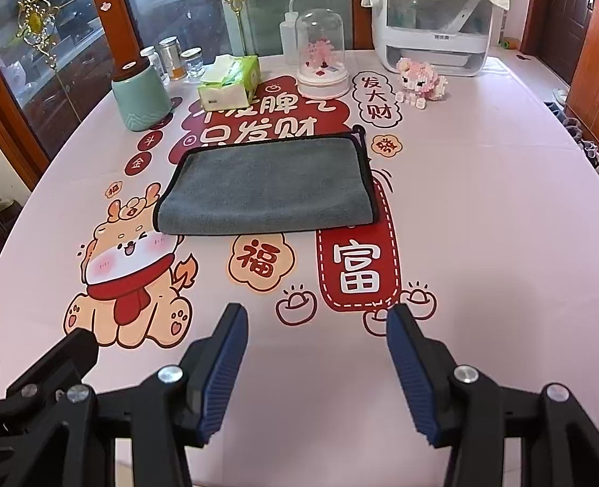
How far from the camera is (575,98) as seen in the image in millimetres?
1465

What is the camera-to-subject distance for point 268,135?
1.767 feet

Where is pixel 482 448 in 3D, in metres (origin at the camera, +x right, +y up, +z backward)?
(0.040, -0.047, -0.054)

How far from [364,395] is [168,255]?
0.975ft

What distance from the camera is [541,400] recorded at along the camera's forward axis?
6.5 cm

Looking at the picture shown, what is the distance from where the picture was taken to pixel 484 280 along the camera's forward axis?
0.341 meters

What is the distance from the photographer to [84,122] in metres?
0.703

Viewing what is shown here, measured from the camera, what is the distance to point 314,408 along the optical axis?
0.290m

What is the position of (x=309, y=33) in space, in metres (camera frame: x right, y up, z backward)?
(0.014, 0.379, -0.507)

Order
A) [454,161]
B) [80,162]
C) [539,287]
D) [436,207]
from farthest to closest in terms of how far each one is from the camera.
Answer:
1. [80,162]
2. [454,161]
3. [436,207]
4. [539,287]

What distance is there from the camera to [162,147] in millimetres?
564

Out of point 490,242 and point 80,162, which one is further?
point 80,162

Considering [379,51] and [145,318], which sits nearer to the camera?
[145,318]

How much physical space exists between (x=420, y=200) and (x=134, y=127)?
1.873 ft

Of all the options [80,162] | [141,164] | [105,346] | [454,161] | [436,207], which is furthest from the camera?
[80,162]

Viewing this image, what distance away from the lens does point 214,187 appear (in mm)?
463

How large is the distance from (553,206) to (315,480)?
0.478 meters

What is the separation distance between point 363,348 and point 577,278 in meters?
0.303

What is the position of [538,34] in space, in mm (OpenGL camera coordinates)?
(2286, 1983, -2035)

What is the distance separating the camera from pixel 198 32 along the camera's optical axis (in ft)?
2.399

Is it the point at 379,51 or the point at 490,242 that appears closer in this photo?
the point at 490,242

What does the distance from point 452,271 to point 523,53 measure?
10.995 feet

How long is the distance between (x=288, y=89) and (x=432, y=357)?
64.8cm
